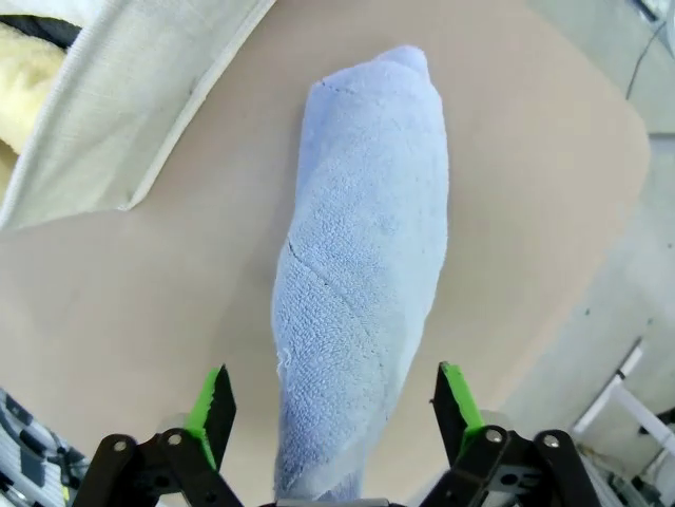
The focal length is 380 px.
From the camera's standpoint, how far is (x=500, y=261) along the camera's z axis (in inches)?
10.85

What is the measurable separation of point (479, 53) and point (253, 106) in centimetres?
16.7

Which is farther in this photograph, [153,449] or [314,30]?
[314,30]

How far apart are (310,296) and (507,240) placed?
0.621 feet

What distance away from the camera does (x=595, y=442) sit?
1.47 meters

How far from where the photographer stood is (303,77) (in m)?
0.24

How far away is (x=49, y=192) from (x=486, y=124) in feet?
0.90

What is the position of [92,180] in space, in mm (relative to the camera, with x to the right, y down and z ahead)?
(-135, -45, 177)

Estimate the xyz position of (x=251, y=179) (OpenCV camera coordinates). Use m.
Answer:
(-0.061, -0.057, 0.259)

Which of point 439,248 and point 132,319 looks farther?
point 132,319

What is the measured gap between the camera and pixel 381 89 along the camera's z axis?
19.9cm

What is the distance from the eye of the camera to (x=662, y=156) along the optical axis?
114.0 cm

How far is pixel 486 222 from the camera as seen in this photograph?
0.27 m

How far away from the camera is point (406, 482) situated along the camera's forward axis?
330 mm

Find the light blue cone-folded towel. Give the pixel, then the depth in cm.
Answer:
(365, 286), 15.3 cm

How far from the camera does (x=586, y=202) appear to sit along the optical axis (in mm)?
265

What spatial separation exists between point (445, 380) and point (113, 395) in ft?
1.03
